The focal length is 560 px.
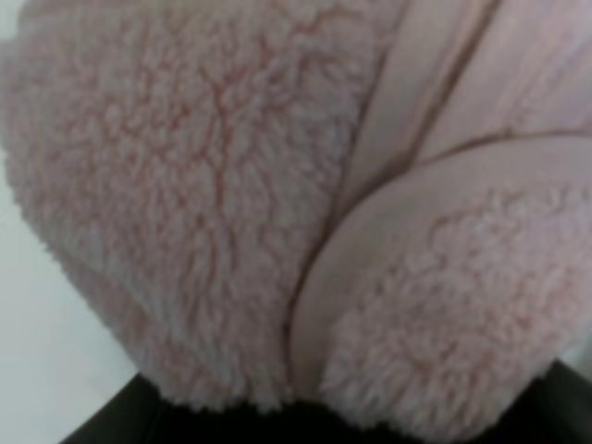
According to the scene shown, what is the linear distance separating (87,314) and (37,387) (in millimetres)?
36

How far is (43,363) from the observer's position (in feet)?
0.716

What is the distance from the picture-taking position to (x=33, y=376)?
21.9cm

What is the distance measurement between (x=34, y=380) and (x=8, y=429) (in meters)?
0.024

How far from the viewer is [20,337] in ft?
0.719

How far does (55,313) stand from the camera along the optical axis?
21.6 centimetres

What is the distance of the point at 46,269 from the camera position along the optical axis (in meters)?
0.215

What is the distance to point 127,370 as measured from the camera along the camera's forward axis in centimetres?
21.0

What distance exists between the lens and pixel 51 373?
21.8cm

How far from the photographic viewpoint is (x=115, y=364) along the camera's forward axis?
21.1cm

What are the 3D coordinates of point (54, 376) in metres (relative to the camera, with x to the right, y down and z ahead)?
(-0.093, 0.059, 0.217)

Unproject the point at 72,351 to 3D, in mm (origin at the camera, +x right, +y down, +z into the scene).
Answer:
(-85, 49, 215)

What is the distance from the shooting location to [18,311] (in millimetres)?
219

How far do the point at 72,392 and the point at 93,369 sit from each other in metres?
0.013

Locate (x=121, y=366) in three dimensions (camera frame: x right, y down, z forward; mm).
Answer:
(-66, 54, 211)
